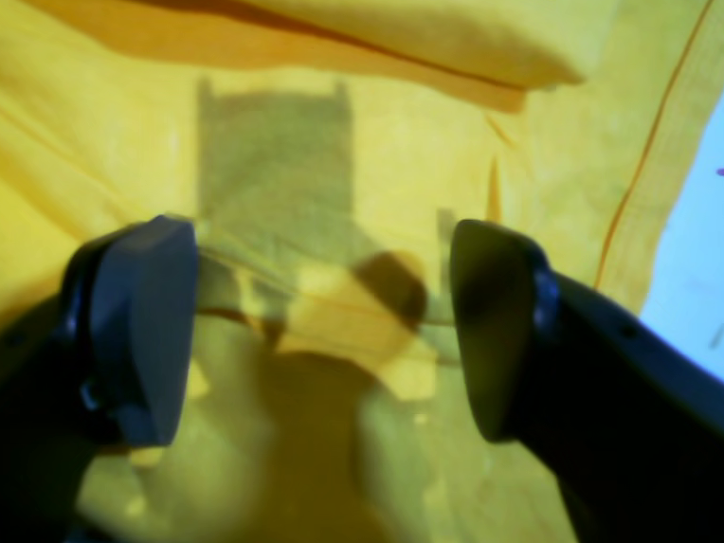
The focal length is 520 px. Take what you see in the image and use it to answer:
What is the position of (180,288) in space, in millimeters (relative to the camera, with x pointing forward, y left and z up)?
(98, 35, -3)

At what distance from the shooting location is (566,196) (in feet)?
0.558

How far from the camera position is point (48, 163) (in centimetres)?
11.3

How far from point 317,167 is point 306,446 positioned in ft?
0.246

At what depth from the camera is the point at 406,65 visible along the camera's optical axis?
14.9 cm

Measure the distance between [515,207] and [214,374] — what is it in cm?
10.2

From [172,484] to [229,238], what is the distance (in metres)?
0.063

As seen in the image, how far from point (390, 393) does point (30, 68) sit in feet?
0.381

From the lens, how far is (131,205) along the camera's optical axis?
0.121 metres

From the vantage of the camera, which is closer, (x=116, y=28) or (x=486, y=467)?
(x=116, y=28)

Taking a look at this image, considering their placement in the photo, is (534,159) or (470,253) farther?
(534,159)

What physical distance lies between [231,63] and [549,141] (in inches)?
3.91

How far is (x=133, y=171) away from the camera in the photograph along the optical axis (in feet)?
0.399

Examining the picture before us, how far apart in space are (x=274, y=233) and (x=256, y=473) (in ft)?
0.206

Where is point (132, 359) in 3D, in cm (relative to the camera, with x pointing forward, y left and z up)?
(7.8, 3.6, -1.4)

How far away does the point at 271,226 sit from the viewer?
133 millimetres

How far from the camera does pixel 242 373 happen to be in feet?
0.408

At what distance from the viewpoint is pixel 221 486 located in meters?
0.129

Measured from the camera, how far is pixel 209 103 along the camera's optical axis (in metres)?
0.129

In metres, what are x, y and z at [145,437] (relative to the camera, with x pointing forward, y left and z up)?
(0.086, 0.037, -0.029)
